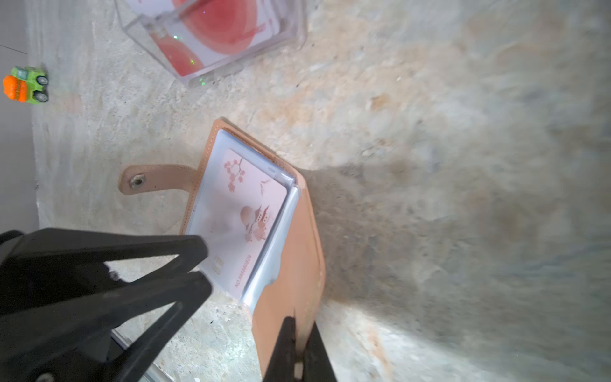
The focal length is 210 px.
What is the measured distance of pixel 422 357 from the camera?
110 mm

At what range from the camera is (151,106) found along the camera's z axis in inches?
8.07

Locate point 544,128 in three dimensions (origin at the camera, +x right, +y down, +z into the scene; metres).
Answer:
(0.096, -0.027, 0.083)

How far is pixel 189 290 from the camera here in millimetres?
116

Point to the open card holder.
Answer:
(307, 258)

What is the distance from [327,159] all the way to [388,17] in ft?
0.229

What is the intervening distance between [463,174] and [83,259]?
187 millimetres

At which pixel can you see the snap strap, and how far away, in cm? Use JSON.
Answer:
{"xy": [159, 179], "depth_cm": 16.2}

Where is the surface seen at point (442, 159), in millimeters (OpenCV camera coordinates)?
(68, -19, 99)

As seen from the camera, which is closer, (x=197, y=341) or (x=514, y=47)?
(x=514, y=47)

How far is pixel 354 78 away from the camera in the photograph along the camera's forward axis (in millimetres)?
115

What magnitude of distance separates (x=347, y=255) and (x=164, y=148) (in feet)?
0.615

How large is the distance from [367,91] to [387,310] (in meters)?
0.110

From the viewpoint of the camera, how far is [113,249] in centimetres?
11.1

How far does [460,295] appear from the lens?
0.101 meters

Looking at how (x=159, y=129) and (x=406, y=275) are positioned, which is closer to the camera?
(x=406, y=275)

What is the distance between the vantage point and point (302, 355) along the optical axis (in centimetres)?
7.4

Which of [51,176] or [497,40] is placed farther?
[51,176]

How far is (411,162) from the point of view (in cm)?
10.5
